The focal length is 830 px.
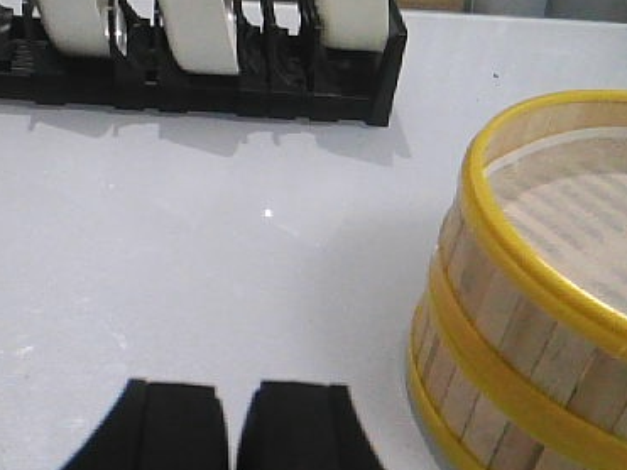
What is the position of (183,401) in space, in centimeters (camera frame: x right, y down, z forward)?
(-1.7, 2.1, 10.5)

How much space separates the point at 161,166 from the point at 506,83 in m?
0.34

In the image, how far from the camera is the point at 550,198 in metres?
0.45

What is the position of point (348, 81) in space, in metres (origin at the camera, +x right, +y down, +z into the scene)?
(0.028, -0.123, 0.676)

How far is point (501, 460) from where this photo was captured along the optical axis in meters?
0.39

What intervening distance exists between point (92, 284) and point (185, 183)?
12.4cm

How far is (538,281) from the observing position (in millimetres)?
339

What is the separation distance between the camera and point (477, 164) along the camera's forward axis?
0.39m

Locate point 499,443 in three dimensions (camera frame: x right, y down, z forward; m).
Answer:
(0.083, 0.095, 0.384)

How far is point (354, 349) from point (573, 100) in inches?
7.02

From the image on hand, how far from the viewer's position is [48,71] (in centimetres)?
62.5

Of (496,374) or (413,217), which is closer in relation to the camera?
(496,374)

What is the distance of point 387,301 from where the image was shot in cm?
50.6

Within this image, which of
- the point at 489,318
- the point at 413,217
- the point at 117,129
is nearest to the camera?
the point at 489,318

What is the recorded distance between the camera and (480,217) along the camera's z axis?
366 millimetres

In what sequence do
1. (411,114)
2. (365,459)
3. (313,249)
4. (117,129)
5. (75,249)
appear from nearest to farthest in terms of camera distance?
1. (365,459)
2. (75,249)
3. (313,249)
4. (117,129)
5. (411,114)

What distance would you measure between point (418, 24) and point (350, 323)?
17.56 inches

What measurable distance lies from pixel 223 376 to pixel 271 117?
0.28 metres

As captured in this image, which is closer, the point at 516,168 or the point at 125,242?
the point at 516,168

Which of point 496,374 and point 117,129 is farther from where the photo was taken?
point 117,129

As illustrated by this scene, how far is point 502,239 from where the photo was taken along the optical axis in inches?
13.92

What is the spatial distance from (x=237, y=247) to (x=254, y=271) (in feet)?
0.08

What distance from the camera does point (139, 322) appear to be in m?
0.46
